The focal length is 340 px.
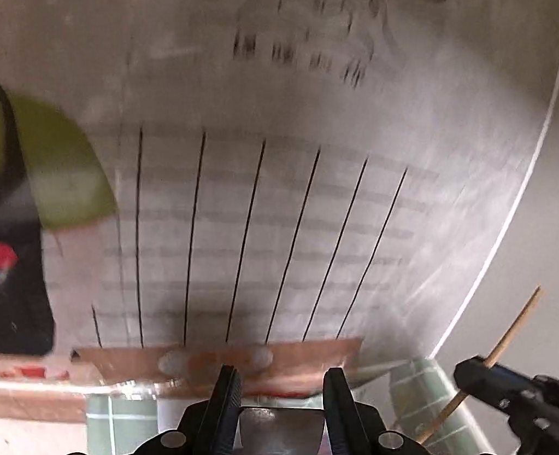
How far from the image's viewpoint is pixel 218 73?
193mm

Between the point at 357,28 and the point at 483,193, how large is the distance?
8.51 inches

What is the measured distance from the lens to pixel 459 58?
226mm

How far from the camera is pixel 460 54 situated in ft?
0.74

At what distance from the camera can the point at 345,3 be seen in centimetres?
18.8

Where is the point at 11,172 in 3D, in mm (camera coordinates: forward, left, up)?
(174, 180, 47)

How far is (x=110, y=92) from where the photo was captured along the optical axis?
0.581 ft

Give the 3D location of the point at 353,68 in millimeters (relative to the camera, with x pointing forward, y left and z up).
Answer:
(214, -51, 114)

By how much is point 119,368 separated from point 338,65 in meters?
0.32

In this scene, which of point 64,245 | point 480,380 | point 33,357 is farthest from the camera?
point 33,357

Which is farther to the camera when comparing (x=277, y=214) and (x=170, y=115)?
(x=277, y=214)

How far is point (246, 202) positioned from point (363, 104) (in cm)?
11.2

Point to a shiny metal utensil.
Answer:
(282, 434)

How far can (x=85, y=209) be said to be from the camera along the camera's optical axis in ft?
0.68

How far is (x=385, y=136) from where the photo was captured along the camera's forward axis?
0.25 meters

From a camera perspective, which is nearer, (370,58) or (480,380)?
(480,380)

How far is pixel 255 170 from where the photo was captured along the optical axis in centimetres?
23.2

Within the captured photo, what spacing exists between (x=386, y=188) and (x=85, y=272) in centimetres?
25.0
